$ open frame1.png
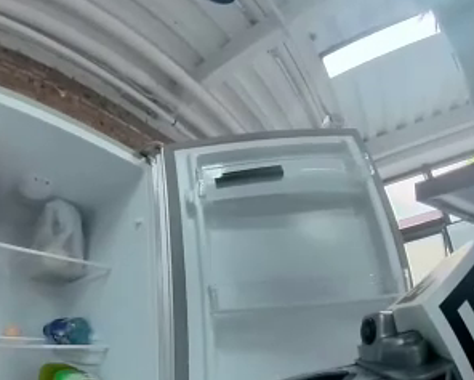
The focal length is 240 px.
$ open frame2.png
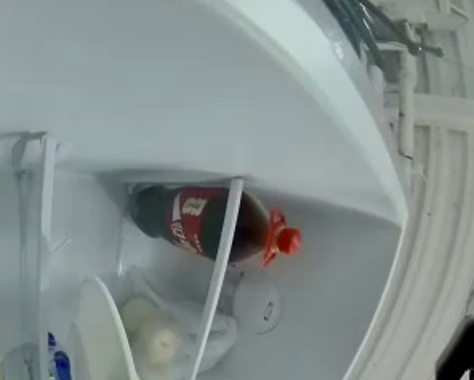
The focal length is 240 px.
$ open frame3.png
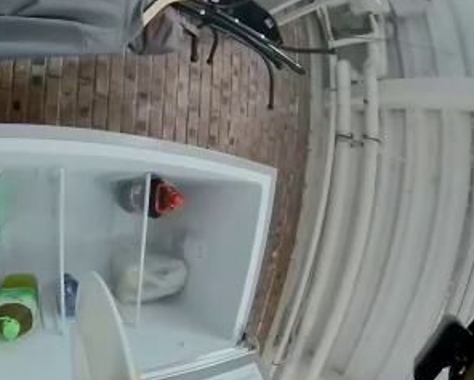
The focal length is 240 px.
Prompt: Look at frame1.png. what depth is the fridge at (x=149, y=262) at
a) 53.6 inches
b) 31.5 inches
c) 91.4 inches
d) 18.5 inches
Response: d

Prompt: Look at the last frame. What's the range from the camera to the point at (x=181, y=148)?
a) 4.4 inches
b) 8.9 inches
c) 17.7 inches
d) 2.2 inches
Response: c

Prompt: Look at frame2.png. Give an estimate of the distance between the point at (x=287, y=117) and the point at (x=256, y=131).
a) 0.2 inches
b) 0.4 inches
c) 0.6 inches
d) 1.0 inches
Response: d

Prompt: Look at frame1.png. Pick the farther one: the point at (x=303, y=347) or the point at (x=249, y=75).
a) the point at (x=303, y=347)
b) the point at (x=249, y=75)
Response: b

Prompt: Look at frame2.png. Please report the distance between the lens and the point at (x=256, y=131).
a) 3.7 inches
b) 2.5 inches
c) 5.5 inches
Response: c

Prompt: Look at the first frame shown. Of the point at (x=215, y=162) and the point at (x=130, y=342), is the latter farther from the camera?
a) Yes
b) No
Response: b

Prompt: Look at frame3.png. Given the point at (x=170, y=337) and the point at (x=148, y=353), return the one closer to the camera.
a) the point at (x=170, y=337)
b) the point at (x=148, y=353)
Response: b

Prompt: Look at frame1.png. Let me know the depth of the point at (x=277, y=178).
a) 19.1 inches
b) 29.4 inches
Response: a

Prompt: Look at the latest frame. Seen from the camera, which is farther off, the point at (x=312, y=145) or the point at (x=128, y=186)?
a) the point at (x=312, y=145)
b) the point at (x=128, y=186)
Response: a

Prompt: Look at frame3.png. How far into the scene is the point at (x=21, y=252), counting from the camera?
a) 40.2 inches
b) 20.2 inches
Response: b

